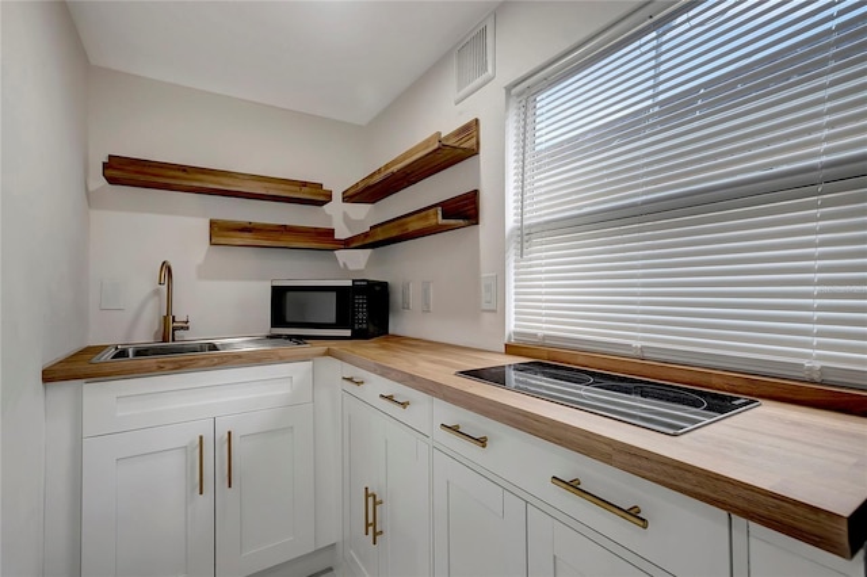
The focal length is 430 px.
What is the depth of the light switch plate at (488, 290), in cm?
170.3
